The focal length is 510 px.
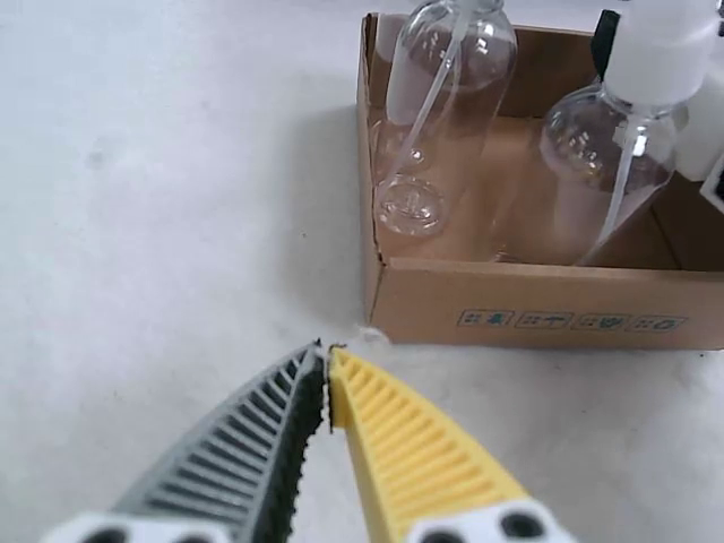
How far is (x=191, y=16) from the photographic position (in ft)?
1.389

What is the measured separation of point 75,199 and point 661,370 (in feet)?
1.115

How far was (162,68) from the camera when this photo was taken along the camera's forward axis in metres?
0.380

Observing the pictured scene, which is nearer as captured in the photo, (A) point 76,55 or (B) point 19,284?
(B) point 19,284

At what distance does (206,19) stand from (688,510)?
46.1 centimetres

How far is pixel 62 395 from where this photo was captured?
23.1 centimetres

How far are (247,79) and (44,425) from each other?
0.867ft

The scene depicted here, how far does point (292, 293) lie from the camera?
270mm

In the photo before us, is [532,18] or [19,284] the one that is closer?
[19,284]

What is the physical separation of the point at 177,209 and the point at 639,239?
0.282 metres

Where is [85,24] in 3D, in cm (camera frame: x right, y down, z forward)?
(-22.3, -20.0, 40.9)

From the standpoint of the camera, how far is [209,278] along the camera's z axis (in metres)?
0.272

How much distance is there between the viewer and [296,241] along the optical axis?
0.956 feet

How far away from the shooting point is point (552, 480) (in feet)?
0.769

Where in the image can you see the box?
(532, 306)

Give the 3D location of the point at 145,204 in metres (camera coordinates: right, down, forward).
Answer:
(-0.128, -0.041, 0.300)

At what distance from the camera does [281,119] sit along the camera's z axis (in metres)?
0.352
